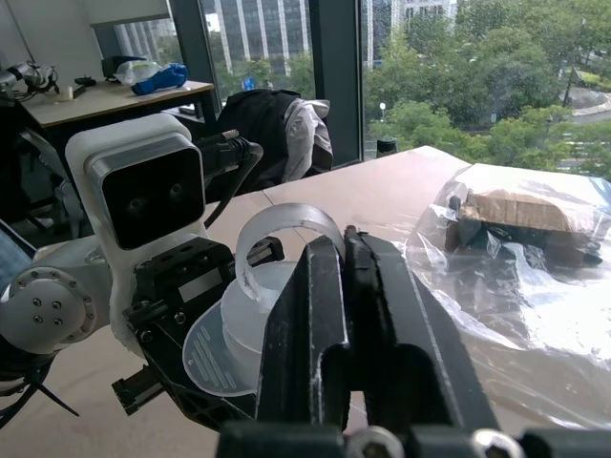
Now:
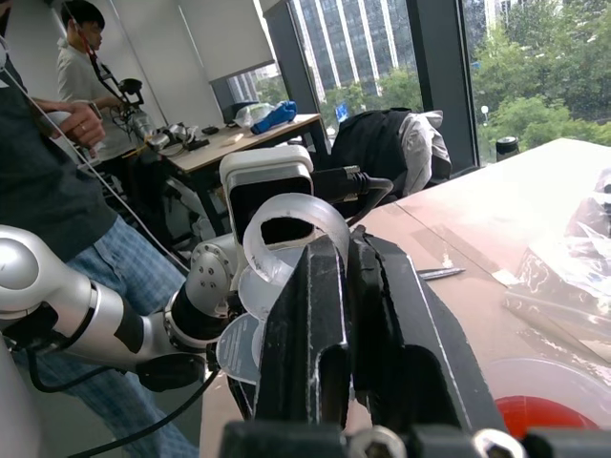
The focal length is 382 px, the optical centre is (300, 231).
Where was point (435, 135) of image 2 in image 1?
[319, 124]
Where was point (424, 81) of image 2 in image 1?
[318, 69]
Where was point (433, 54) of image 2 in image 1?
[329, 41]
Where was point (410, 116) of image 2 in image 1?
[297, 102]
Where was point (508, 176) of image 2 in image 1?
[378, 177]
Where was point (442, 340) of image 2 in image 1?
on the gripper
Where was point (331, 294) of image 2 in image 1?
on the gripper
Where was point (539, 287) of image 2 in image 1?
hidden
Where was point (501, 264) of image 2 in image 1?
hidden
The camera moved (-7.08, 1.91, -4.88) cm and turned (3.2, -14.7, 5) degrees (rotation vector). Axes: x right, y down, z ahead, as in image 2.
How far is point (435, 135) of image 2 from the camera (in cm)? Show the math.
In image 1: (319, 124)
Lens distortion: small
Without the rotation = (319, 124) rotated by (-3.2, 14.7, -5) degrees = (411, 137)
Parallax in x = 411 - 435 = -24 px
Pixels from centre = 411 - 300 = 111 px
Depth = (focal length * move right - pixels from centre * move ahead) / parallax = (382 * (-7.08) - 111 * (-4.88)) / (-24) = (-2704.56 - (-541.68)) / (-24) = -2162.88 / (-24) = 90.1 cm
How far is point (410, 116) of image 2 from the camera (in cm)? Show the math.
In image 1: (297, 102)
Lens distortion: small
Without the rotation = (297, 102) rotated by (-3.2, 14.7, -5) degrees = (385, 119)
Parallax in x = 385 - 410 = -25 px
Pixels from centre = 385 - 300 = 85 px
Depth = (focal length * move right - pixels from centre * move ahead) / parallax = (382 * (-7.08) - 85 * (-4.88)) / (-25) = (-2704.56 - (-414.8)) / (-25) = -2289.76 / (-25) = 91.6 cm
